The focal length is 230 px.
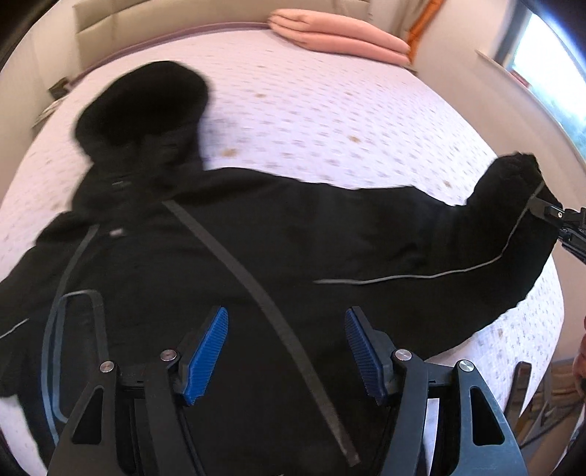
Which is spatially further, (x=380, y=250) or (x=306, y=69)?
(x=306, y=69)

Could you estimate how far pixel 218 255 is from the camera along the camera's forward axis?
220 mm

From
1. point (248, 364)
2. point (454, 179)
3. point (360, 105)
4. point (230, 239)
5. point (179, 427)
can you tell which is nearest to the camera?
point (179, 427)

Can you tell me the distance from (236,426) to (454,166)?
600 millimetres

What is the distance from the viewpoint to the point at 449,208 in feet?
1.003

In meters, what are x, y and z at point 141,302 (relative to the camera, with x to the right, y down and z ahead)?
(-0.151, 0.062, 0.184)

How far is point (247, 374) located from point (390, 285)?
16.7cm

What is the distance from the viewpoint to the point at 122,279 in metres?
0.189

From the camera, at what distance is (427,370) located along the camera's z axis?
63mm

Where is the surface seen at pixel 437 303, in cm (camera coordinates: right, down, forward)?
(17.3, 7.5, 22.5)

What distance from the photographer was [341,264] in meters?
0.227

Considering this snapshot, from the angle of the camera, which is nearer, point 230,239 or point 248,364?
point 248,364

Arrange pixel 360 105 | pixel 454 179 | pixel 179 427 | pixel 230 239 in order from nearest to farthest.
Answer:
pixel 179 427 → pixel 230 239 → pixel 454 179 → pixel 360 105

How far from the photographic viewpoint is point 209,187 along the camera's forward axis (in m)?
0.251

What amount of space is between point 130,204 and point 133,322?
5.50 inches

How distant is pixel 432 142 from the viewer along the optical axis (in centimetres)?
44.3

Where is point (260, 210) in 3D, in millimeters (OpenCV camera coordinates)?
(-36, -31, 251)

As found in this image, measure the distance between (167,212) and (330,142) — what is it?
280mm

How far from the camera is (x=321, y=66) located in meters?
0.582

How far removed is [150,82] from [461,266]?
533 millimetres

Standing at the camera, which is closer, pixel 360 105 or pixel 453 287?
pixel 453 287

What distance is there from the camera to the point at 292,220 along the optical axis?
248mm

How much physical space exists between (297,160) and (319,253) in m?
0.167
